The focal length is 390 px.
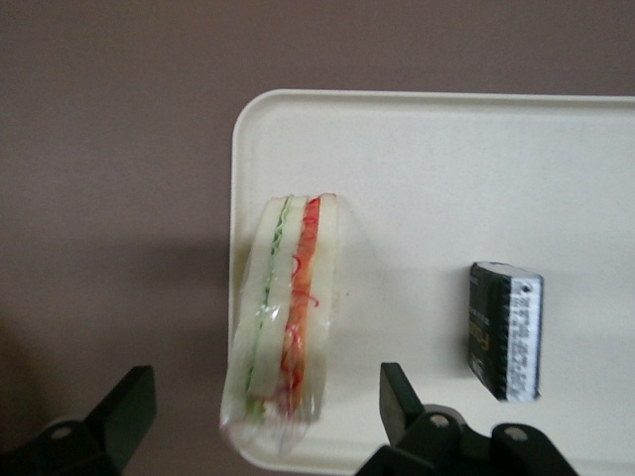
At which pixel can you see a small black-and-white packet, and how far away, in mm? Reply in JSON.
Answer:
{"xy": [506, 330], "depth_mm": 219}

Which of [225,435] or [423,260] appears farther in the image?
[225,435]

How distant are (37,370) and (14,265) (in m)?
0.084

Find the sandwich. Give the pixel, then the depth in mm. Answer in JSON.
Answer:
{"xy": [288, 317], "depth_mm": 203}

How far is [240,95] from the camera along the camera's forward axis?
270 millimetres

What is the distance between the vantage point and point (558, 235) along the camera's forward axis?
260mm

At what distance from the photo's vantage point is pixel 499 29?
253 millimetres

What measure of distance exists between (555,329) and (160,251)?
0.287 meters

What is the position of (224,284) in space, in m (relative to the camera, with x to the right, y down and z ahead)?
(-0.070, 0.030, 0.282)

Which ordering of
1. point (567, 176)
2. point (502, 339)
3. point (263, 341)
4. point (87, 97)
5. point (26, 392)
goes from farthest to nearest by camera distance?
1. point (26, 392)
2. point (87, 97)
3. point (567, 176)
4. point (502, 339)
5. point (263, 341)

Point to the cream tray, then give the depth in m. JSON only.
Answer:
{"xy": [446, 169], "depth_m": 0.262}

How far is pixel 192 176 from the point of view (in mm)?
277

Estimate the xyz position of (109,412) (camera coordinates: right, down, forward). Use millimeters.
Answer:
(-60, 48, 109)

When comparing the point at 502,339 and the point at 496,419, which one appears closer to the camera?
the point at 502,339

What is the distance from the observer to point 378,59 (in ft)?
0.855

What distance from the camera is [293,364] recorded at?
0.615 ft

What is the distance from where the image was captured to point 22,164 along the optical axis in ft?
0.939

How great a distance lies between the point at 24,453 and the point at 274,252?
0.154 meters

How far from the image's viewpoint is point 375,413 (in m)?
0.279

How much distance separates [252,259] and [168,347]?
11.4cm
